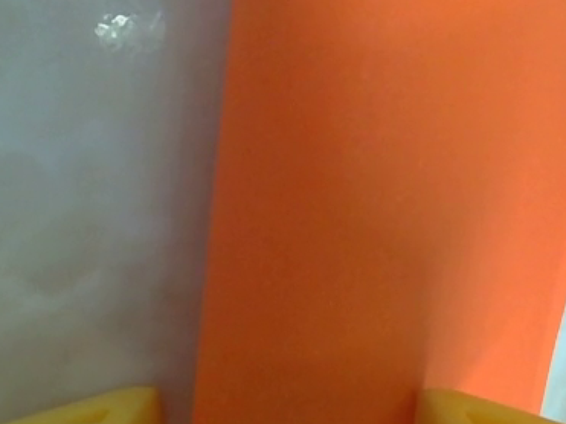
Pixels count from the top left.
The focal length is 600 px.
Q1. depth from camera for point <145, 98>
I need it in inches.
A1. 3.1 inches

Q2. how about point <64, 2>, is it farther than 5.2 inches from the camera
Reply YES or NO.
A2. NO

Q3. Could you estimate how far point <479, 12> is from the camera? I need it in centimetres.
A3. 9.6 centimetres

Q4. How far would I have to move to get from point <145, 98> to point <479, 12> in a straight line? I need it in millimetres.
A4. 56 millimetres

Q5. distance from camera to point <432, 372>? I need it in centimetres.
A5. 11.1 centimetres

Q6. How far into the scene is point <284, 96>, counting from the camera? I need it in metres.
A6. 0.085 metres

